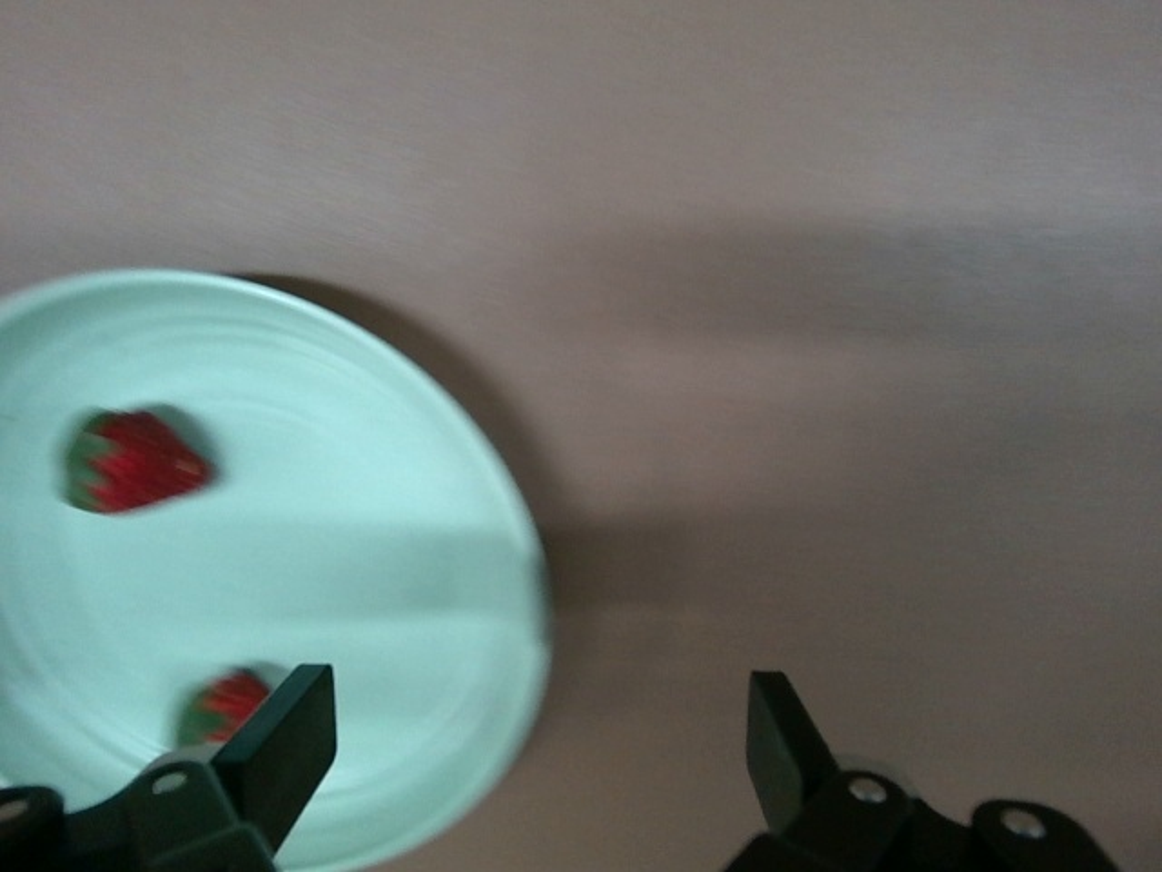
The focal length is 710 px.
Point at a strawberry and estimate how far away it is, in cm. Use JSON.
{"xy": [128, 462], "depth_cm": 19.3}
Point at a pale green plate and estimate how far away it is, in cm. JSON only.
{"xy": [360, 540], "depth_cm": 22.3}
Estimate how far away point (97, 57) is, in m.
0.19
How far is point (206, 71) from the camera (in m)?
0.19
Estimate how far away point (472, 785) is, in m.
0.22
